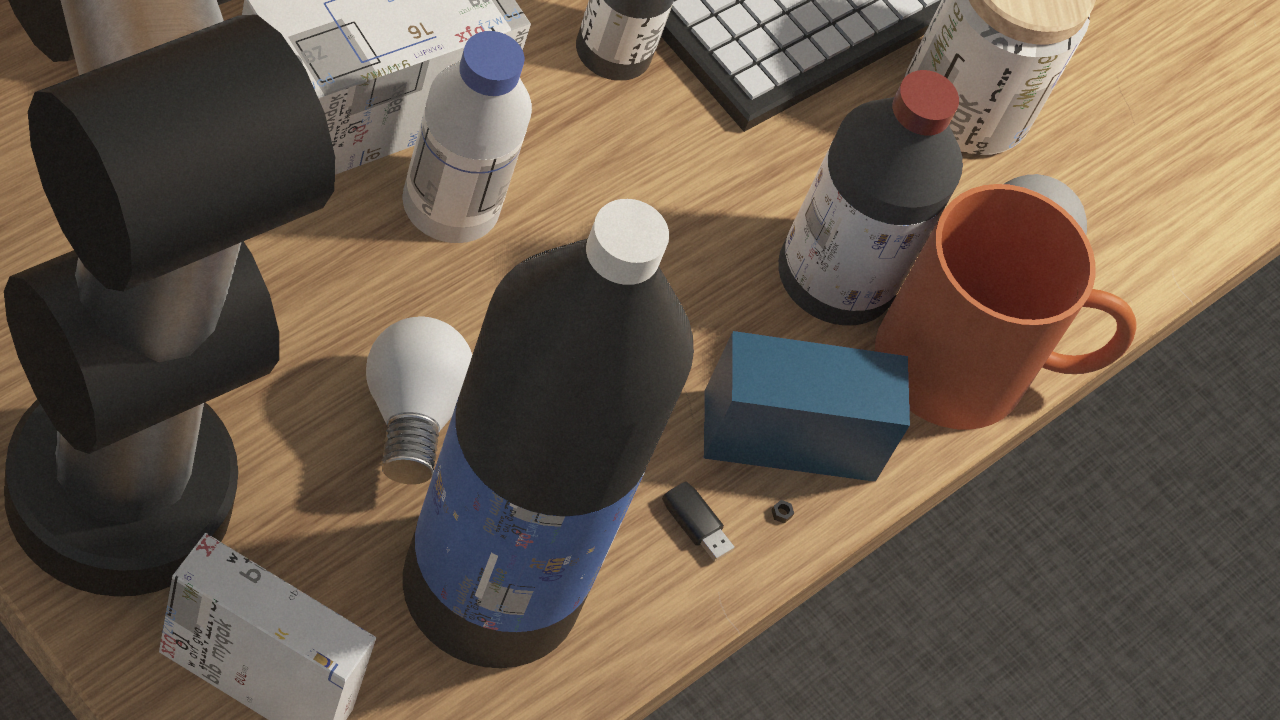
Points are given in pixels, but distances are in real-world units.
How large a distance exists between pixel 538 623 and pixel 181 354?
229 millimetres

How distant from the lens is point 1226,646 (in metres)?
2.532

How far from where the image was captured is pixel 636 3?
146.5cm

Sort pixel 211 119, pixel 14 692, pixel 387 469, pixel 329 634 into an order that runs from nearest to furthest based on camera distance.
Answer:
pixel 211 119 → pixel 329 634 → pixel 387 469 → pixel 14 692

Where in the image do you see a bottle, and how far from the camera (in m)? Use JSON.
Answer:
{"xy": [874, 202], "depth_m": 1.377}

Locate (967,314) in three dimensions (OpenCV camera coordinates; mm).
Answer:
(162, -22, 1370)

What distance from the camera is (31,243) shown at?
1384 mm

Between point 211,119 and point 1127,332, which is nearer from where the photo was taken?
point 211,119

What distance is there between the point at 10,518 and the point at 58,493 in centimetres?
3.1

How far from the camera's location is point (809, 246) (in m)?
1.434

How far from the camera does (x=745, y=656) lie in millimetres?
2417

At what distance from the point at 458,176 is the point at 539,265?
0.887 feet

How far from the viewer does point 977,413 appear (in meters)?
1.437

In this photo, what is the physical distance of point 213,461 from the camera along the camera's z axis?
1.304 m

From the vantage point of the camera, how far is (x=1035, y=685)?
246.6 cm

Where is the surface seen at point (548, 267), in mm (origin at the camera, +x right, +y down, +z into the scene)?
(-37, -37, 1121)

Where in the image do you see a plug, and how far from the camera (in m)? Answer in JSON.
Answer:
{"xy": [697, 520], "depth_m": 1.375}

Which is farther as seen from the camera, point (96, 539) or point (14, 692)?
point (14, 692)

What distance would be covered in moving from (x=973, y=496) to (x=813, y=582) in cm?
119.1
